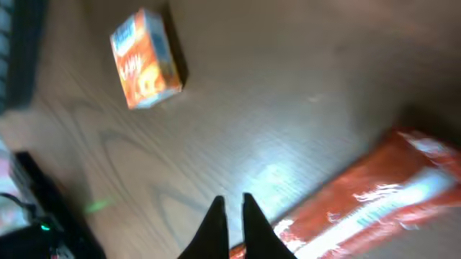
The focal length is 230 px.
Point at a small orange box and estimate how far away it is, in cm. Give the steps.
Pixel: (145, 60)
Endpoints: (116, 67), (170, 50)
Size in pixels = √((170 - 116)² + (67 - 50)²) = 57 px
True size ≈ 5.4 cm
Depth = focal length × true size / size in pixels = 230 × 5.4 / 57 = 21.8 cm
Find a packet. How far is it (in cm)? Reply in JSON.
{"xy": [374, 205], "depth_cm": 13.2}
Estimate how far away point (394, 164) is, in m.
0.128
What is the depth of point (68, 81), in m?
0.342
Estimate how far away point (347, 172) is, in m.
0.150
